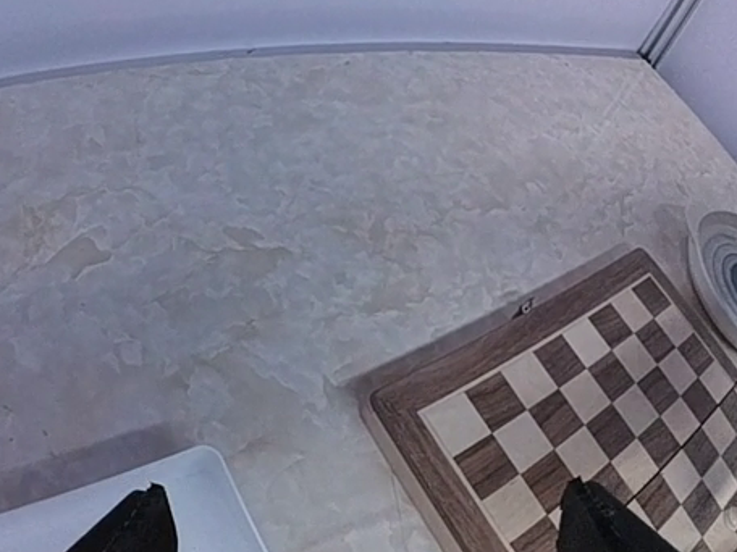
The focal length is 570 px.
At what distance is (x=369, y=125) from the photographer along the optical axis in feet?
1.587

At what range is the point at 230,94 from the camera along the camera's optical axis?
460 millimetres

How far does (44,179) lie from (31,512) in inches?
9.21

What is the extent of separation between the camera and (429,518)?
0.298 metres

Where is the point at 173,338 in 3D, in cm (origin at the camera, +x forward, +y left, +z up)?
(32.8, 11.6, -3.8)

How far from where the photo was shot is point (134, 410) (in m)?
0.297

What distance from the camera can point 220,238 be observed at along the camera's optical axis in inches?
14.84

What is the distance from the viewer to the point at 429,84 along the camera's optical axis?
54.3cm

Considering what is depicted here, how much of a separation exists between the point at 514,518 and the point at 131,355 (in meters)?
0.238

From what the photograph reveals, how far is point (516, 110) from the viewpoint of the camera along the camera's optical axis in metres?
0.560

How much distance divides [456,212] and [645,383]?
19.8 cm

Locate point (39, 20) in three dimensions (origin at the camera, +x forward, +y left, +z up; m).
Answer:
(0.401, 0.285, 0.217)

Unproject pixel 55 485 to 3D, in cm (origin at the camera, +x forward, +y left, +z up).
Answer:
(26.1, 16.6, -11.5)

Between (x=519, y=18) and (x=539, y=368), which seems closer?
(x=539, y=368)

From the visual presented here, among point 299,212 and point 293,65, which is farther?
point 293,65

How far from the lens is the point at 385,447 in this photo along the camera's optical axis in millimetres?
318

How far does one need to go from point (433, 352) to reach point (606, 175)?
0.302 m

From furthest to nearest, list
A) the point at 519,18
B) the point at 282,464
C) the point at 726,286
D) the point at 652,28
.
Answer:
the point at 652,28
the point at 519,18
the point at 726,286
the point at 282,464

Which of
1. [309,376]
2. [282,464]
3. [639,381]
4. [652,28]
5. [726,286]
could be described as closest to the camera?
[282,464]

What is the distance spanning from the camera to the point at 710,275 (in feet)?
1.591

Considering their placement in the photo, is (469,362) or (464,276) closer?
(469,362)

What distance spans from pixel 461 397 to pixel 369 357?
0.212ft
